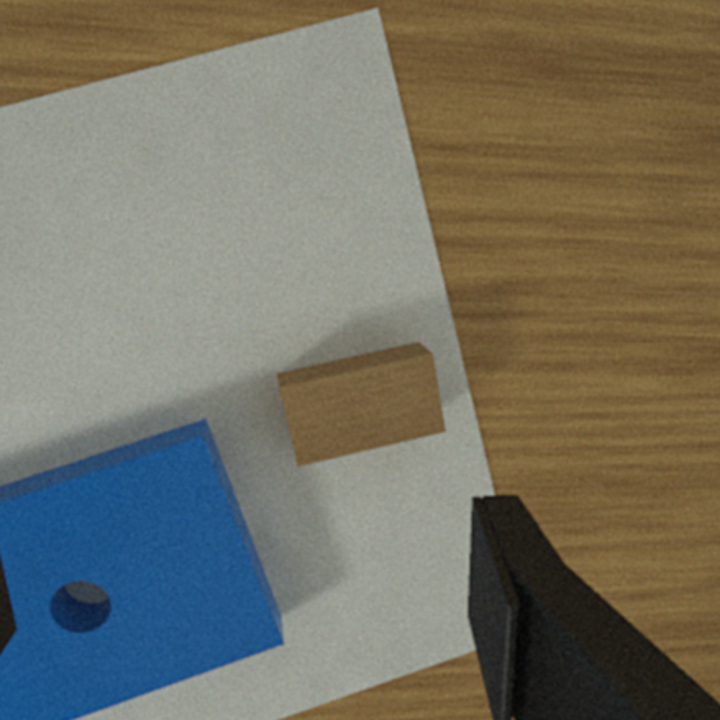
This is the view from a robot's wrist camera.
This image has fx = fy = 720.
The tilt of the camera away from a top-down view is 15°.
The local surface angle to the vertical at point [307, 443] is 90°.
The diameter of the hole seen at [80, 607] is 0.019 m.
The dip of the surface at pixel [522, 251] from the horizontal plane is 0°.
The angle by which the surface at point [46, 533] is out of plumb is 90°.
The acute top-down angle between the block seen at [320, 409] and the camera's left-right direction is 11°.
